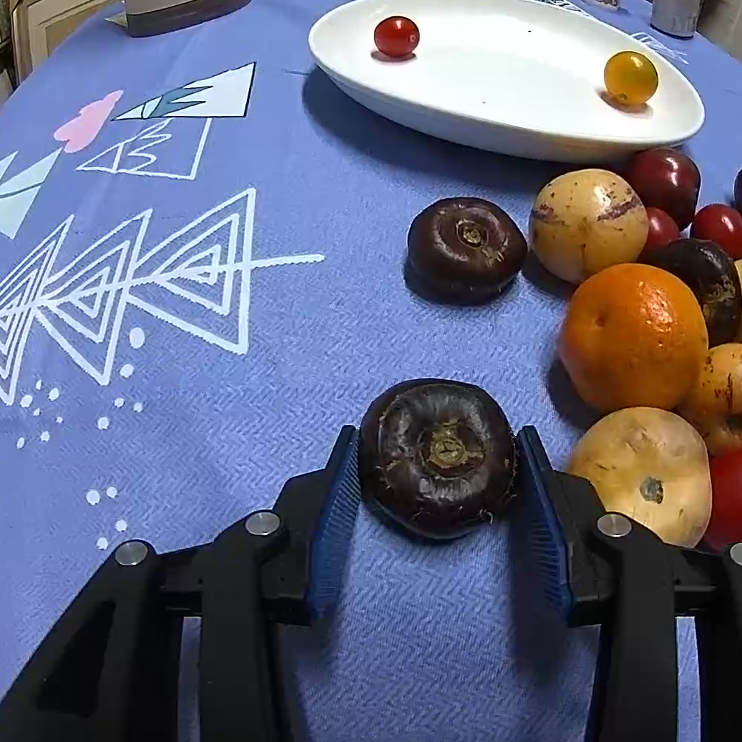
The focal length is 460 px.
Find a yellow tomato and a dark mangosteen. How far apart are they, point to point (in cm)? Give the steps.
Yellow tomato: pixel (629, 75), depth ~ 24.7 cm
Dark mangosteen: pixel (436, 442), depth ~ 10.9 cm
Difference across the image ~ 22.8 cm
Depth difference = 24.7 - 10.9 = 13.8 cm
Distance = sqrt(difference across the image**2 + depth difference**2) = sqrt(22.8**2 + 13.8**2) = 26.7 cm
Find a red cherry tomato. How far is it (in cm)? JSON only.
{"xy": [395, 35], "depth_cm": 25.3}
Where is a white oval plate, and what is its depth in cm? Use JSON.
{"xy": [502, 72], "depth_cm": 27.6}
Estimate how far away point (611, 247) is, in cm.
14.8
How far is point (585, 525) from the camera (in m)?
0.080
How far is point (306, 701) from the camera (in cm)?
8.2
